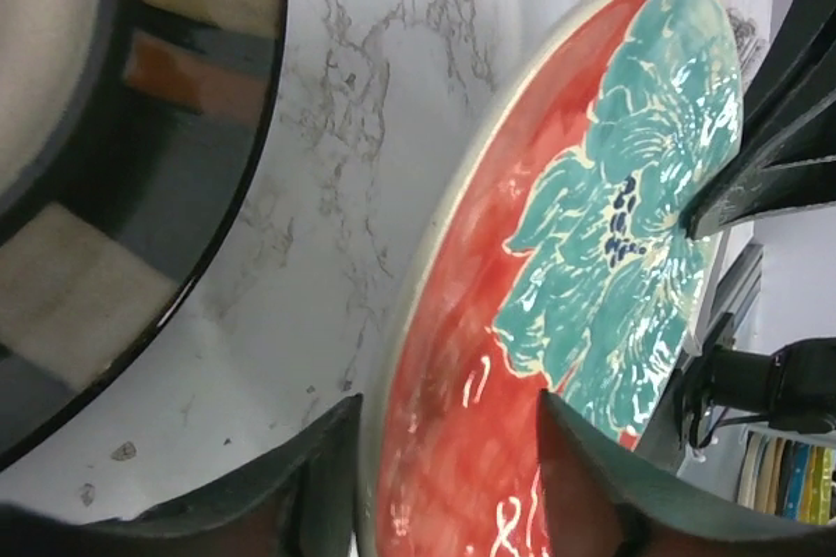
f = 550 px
What's the left-right separation from the fingertips to the plate located at x=556, y=275?
right 1.4 inches
In the approach direction, what's the distance between the fingertips and the plate located at x=556, y=275?
approximately 1.9 inches
